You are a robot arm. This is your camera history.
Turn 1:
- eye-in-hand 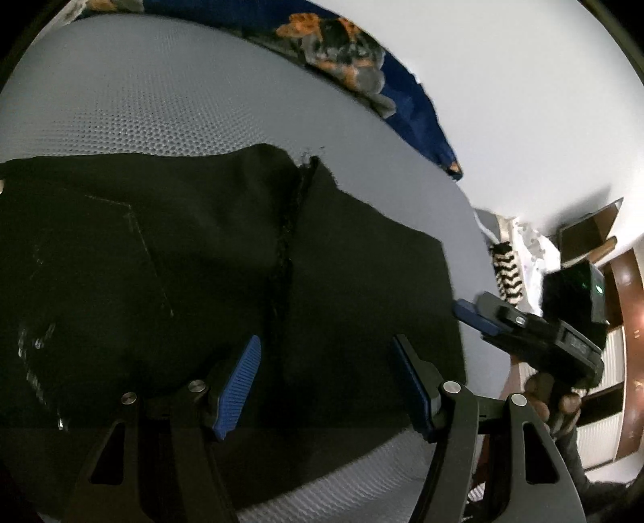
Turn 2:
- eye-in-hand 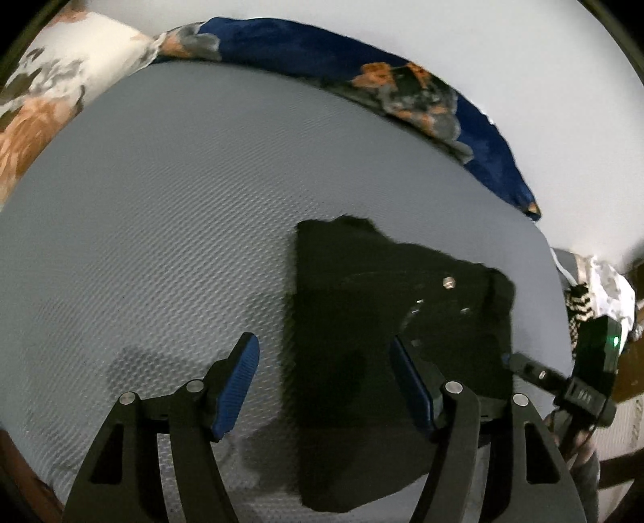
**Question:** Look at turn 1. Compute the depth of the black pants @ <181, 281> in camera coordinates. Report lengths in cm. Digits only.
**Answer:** 11.4

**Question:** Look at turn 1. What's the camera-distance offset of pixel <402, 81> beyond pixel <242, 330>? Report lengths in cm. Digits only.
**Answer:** 23.4

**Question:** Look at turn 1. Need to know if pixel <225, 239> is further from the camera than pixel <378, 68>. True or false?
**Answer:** false

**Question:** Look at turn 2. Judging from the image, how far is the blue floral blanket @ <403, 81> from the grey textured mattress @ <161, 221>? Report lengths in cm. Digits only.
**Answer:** 43.2

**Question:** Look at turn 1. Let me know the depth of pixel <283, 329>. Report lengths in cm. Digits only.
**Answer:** 14.4

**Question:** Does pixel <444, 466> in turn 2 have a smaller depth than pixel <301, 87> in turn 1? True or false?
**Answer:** true

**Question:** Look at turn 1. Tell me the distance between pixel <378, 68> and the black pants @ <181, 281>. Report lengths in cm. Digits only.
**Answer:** 47.1

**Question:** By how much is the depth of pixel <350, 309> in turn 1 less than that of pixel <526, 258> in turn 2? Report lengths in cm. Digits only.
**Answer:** 22.4

